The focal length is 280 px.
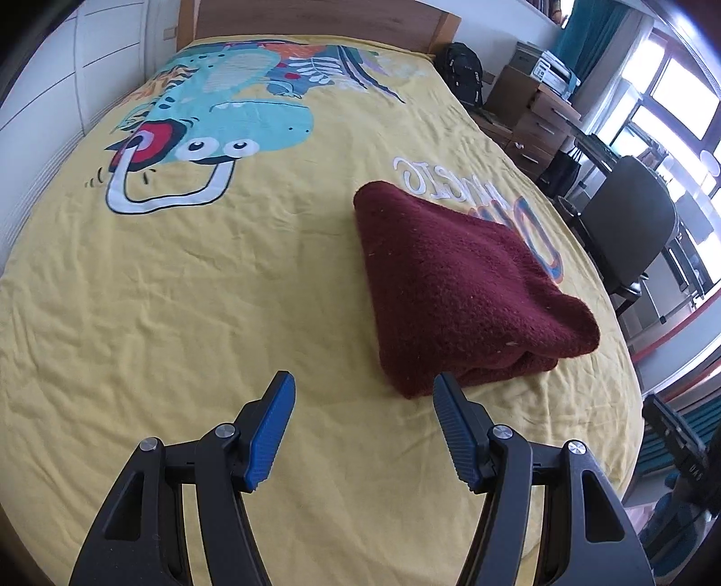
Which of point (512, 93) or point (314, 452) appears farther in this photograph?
point (512, 93)

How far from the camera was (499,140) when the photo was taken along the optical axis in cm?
133.3

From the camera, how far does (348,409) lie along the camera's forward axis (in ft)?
0.771

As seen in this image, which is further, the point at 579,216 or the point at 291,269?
the point at 579,216

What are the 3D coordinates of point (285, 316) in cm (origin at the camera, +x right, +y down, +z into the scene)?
(-7.5, 1.4, 26.4)

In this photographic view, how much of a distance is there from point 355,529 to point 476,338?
201 millimetres

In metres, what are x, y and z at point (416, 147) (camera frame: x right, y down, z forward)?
(0.118, -0.342, 0.531)

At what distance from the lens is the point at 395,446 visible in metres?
0.228

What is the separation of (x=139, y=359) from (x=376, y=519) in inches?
10.52

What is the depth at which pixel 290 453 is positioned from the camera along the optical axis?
0.204m

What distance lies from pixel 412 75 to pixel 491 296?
3.921ft

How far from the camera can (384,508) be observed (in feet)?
0.643

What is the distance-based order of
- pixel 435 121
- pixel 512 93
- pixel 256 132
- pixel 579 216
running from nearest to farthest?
1. pixel 256 132
2. pixel 435 121
3. pixel 579 216
4. pixel 512 93

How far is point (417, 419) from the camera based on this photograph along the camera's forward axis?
244 mm

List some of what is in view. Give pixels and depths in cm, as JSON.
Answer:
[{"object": "yellow bedspread", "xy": [202, 294], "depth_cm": 25.2}, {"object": "dark red knitted garment", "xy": [455, 284], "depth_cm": 24.5}]

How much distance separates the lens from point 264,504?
0.175 m

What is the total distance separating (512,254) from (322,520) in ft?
1.216

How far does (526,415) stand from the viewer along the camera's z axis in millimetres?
268
